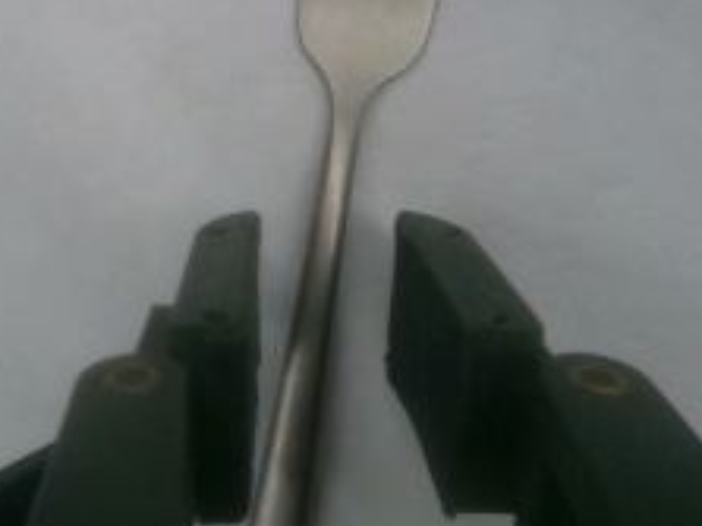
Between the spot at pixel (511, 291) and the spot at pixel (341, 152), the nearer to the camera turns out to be the spot at pixel (511, 291).
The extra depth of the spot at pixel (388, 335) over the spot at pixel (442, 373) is 42 mm.
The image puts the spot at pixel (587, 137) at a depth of 121 mm.
